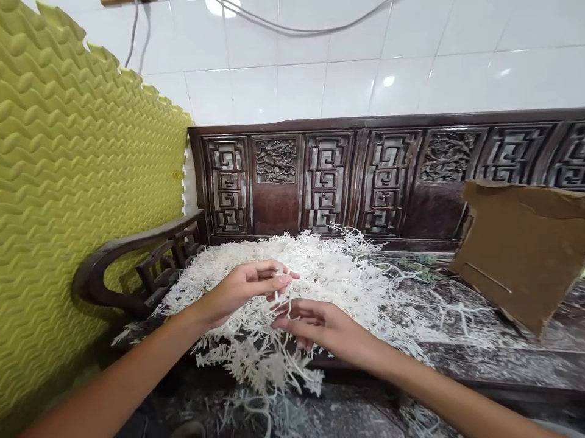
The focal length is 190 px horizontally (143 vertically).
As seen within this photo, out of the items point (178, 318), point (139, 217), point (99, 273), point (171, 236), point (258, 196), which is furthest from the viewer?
point (258, 196)

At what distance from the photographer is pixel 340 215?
0.797 metres

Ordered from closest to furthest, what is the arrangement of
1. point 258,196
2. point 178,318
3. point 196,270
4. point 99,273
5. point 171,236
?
point 178,318, point 99,273, point 171,236, point 196,270, point 258,196

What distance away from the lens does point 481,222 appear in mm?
622

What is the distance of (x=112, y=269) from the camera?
408 mm

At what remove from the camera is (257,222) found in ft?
2.600

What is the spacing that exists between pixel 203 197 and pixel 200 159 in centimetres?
19.3

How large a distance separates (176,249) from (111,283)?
0.186 m

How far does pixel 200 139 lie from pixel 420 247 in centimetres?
103.5

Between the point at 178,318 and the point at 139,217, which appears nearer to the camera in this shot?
the point at 178,318

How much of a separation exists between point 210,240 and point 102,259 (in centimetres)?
50.4

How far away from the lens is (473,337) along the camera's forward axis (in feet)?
1.540

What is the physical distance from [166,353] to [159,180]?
582mm

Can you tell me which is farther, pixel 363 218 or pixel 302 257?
pixel 363 218

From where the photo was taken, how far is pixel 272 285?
0.766 feet

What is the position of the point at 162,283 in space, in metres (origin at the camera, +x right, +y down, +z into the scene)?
(-0.363, 0.241, 0.483)

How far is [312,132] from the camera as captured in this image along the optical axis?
0.686 meters

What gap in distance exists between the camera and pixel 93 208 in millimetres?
294

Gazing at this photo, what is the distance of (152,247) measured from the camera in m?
0.581

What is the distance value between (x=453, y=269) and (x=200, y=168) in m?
1.012

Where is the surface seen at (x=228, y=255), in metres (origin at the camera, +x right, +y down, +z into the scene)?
(-0.237, 0.180, 0.673)

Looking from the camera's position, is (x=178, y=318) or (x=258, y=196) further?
(x=258, y=196)

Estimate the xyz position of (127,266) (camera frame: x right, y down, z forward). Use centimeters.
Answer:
(-46.6, 17.8, 47.2)
